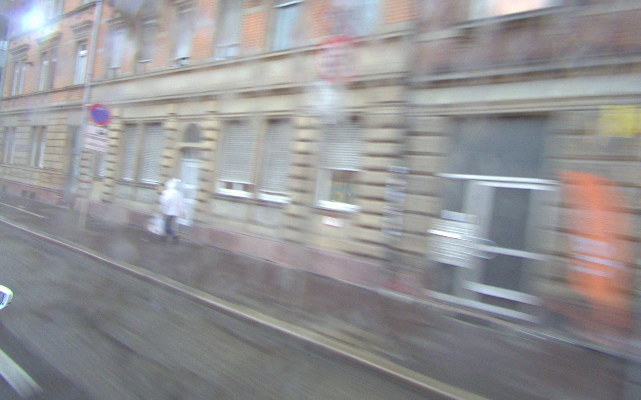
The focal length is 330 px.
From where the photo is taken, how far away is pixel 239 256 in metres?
8.03

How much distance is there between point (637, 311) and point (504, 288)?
1.62 metres

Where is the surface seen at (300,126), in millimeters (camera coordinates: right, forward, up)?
(-484, 7635, 1833)

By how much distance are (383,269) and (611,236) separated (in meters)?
3.31

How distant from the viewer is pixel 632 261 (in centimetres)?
457

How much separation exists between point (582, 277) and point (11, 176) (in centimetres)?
2367

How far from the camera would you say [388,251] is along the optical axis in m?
6.27

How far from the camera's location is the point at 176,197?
8.64 m

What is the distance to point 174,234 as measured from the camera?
27.8 feet

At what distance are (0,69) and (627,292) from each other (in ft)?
93.5

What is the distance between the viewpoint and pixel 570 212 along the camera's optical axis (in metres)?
4.94

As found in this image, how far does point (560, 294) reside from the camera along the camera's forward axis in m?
4.98

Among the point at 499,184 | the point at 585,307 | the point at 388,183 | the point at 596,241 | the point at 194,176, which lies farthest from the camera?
the point at 194,176

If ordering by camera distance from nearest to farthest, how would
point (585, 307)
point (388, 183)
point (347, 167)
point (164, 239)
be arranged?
point (585, 307) → point (388, 183) → point (347, 167) → point (164, 239)

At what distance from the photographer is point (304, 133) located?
752 cm

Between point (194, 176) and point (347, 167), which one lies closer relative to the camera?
point (347, 167)

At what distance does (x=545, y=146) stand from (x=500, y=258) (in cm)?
190

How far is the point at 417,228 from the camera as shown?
20.1 ft

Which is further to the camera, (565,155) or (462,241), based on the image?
(462,241)

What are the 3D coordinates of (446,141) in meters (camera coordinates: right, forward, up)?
(2.30, 6.10, 1.20)

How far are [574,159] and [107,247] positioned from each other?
352 inches

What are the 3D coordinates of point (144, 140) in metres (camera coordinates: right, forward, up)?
(-6.15, 11.39, 2.27)

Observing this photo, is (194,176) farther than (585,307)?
Yes
